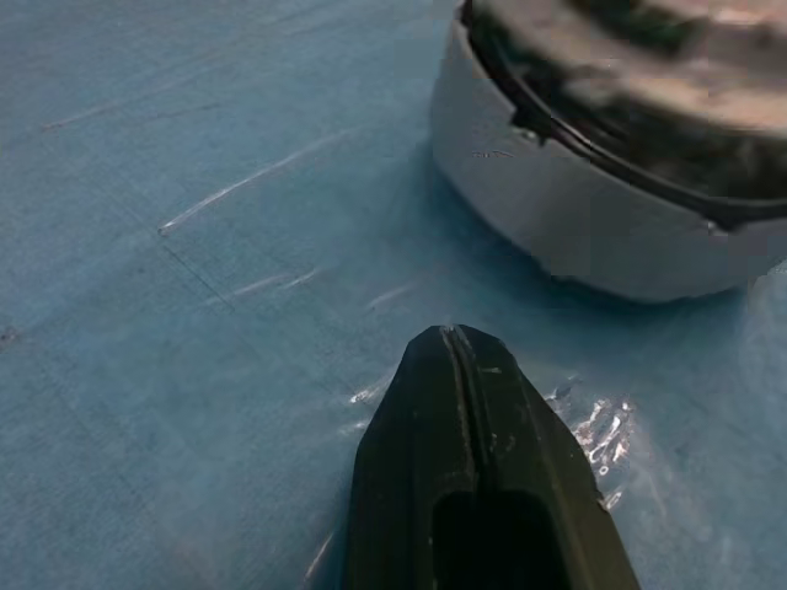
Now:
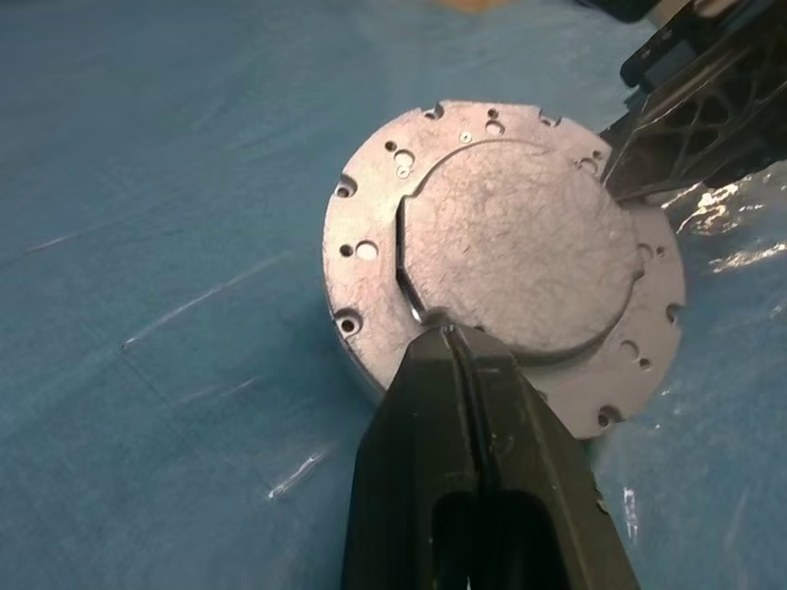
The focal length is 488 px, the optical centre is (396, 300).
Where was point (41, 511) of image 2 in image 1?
[80, 413]
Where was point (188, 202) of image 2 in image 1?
[226, 75]
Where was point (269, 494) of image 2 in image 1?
[352, 399]
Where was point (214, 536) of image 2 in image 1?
[288, 446]
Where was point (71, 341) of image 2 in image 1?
[101, 224]
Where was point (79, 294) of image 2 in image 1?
[106, 173]
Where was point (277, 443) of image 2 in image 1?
[354, 342]
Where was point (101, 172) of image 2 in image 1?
[121, 43]
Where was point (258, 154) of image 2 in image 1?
[303, 25]
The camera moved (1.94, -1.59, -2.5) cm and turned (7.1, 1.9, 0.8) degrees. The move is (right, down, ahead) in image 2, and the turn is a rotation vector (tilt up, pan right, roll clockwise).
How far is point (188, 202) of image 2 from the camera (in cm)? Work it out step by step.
Match in image 1: (226, 75)
Lens distortion: small
With the camera's turn undone = (226, 75) rotated by (-7.1, -1.9, -0.8) degrees = (214, 145)
Shift in y = 145 − 202 = -57 px
Pixels from centre = 145 − 300 = -155 px
Depth = (focal length × move down − pixels from centre × move ahead) ÷ shift = (488 × (-1.59) − (-155) × (-2.5)) ÷ (-57) = (-775.92 − 387.5) ÷ (-57) = -1163.42 ÷ (-57) = 20.4 cm
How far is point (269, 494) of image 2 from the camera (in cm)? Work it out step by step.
Match in image 1: (352, 399)
Lens distortion: small
With the camera's turn undone = (352, 399) rotated by (-7.1, -1.9, -0.8) degrees = (336, 465)
Shift in x = 336 − 269 = 67 px
Pixels from centre = 336 − 396 = -60 px
Depth = (focal length × move right − pixels from centre × move ahead) ÷ shift = (488 × 1.94 − (-60) × (-2.5)) ÷ 67 = (946.72 − 150) ÷ 67 = 796.72 ÷ 67 = 11.9 cm
